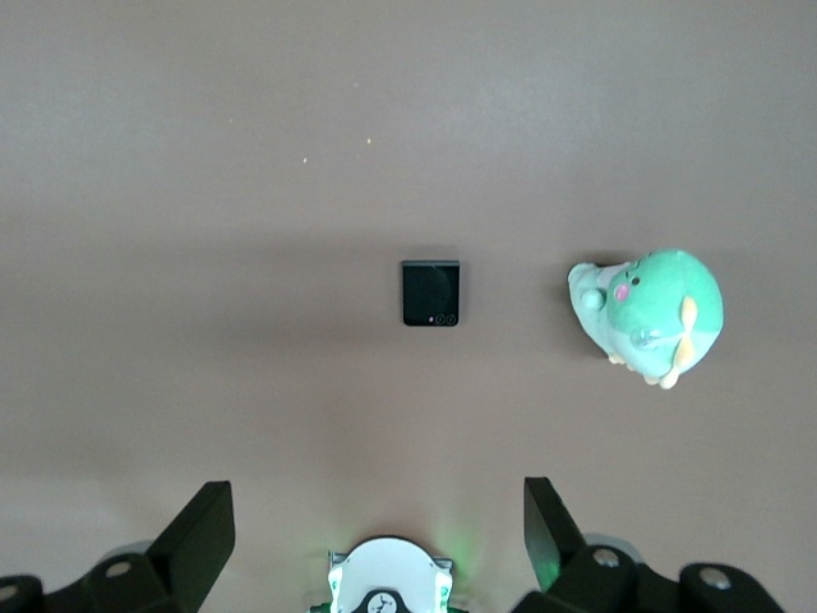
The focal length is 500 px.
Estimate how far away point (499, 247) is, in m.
0.610
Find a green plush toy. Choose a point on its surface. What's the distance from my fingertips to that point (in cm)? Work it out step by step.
Where the fingertips would meet: at (379, 488), depth ≈ 16.4 cm
Green plush toy: at (651, 312), depth ≈ 45.0 cm
Ahead = object depth − fingertip depth = 45.0 − 16.4 = 28.6 cm
Right of the fingertips ≈ 23.1 cm
Down from the fingertips ≈ -5.6 cm
Distance = √(ahead² + right² + down²) = √(28.6² + 23.1² + (-5.6)²) = 37.2 cm
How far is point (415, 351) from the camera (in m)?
0.654
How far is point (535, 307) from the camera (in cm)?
62.8
